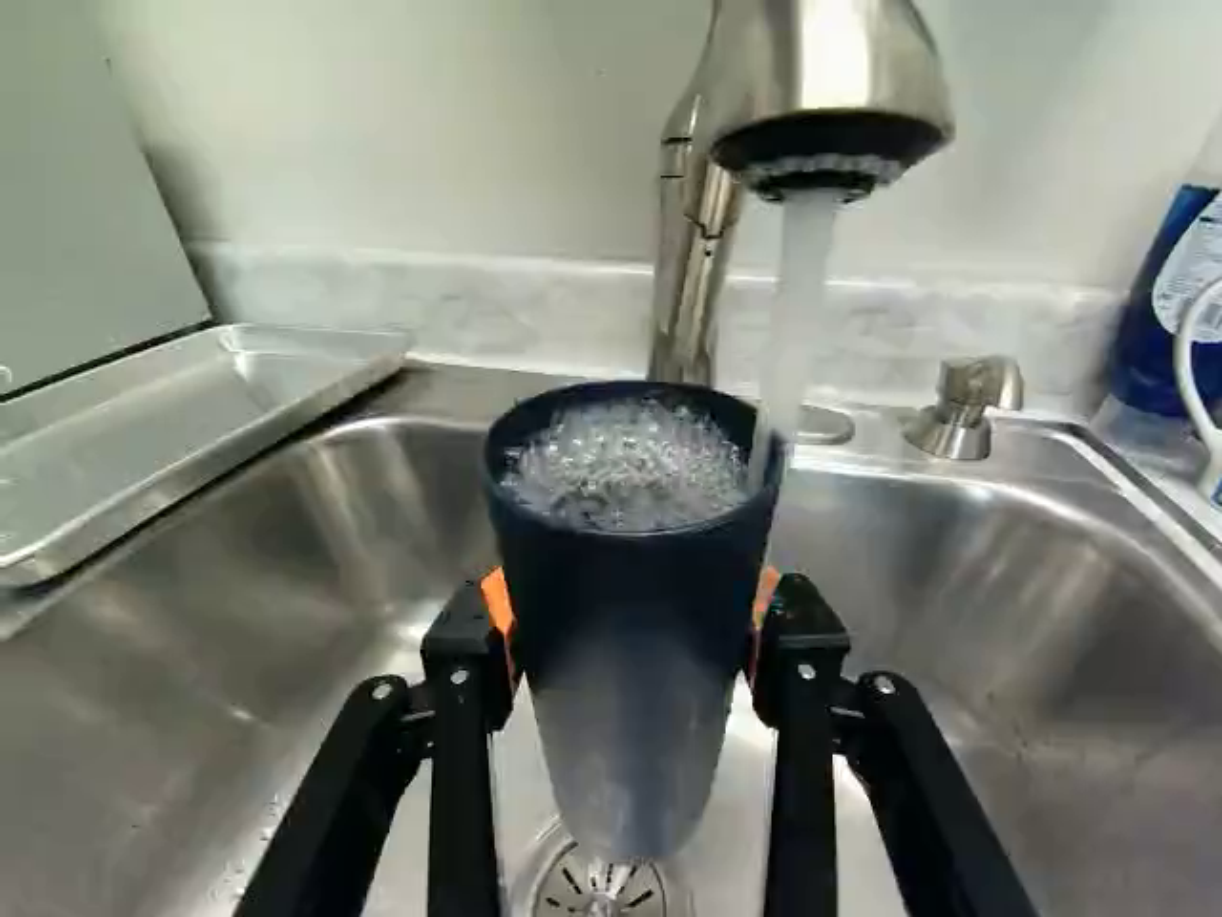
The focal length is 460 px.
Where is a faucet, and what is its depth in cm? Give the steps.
Location: (951, 428)
Opposite edges: (939, 456), (999, 355)
Span in pixels = √((999 − 939)² + (456 − 355)²) = 117 px
Actual span ≈ 7.3 cm
Depth = focal length × actual span ÷ span in pixels = 460 × 7.3 ÷ 117 = 28.7 cm
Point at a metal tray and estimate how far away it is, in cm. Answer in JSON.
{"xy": [104, 447], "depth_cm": 35.1}
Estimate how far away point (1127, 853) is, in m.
0.209
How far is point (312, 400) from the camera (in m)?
0.327
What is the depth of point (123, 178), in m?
0.366
